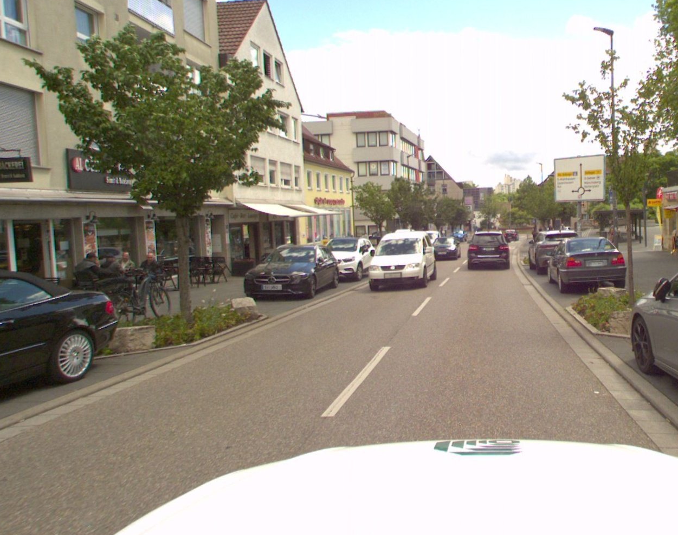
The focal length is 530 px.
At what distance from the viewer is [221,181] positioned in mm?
9978

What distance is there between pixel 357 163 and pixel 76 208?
174ft

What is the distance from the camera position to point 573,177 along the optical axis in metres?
21.9

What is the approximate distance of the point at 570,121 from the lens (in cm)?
923

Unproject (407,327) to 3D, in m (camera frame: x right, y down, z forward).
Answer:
(1.23, 1.04, 9.24)

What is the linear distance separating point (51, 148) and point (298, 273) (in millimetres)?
6606

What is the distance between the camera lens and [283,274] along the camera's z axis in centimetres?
1494

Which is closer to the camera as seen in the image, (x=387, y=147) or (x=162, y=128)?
(x=162, y=128)

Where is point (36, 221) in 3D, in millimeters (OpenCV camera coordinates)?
(-7134, -1162, 15189)

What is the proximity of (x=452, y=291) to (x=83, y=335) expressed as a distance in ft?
30.5

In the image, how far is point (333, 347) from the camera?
316 inches

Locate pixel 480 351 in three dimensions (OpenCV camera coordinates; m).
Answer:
(1.94, 1.14, 6.96)

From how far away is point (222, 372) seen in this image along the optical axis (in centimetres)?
715

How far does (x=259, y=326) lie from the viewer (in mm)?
10980

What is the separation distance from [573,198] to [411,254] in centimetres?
1013

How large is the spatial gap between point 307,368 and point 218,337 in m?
3.30

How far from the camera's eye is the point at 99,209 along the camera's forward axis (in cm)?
1657

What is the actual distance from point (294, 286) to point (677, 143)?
62.2 feet

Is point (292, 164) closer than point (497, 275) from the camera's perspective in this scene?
No

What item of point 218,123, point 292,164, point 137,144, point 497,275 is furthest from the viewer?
point 292,164

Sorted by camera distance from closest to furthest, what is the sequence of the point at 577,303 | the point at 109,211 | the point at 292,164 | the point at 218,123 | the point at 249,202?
the point at 577,303
the point at 218,123
the point at 109,211
the point at 249,202
the point at 292,164

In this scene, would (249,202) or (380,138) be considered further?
(380,138)

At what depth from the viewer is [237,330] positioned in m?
10.6
